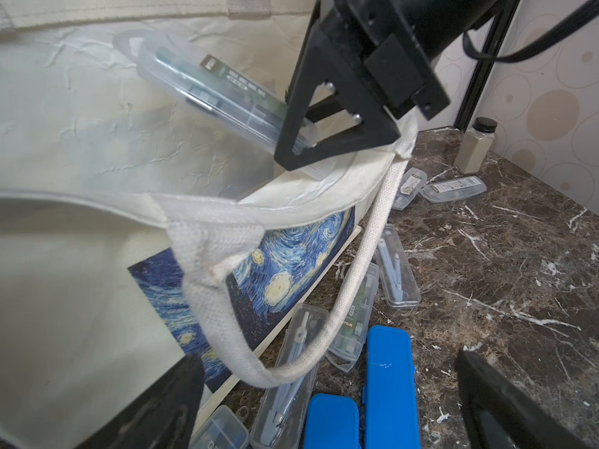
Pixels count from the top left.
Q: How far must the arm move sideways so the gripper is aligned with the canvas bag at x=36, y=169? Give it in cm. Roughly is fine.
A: left: 20
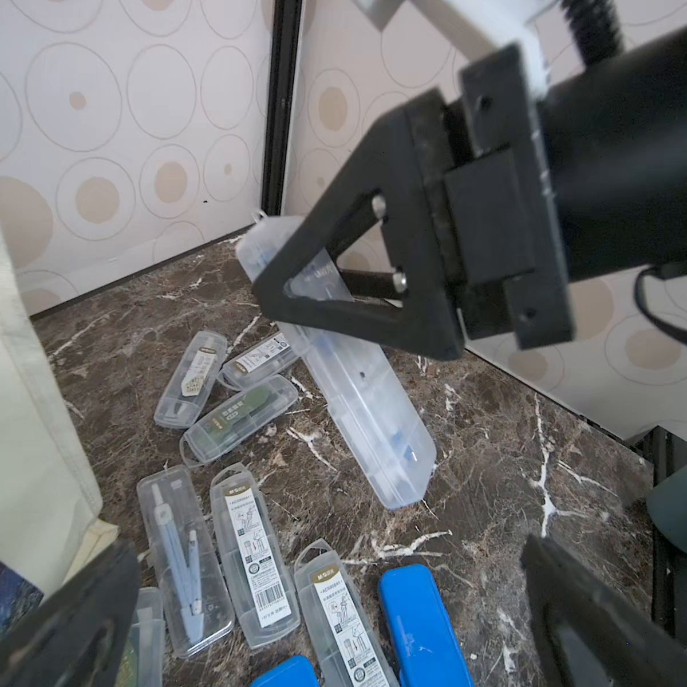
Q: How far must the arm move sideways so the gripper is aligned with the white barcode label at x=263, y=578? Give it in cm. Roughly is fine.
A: left: 5
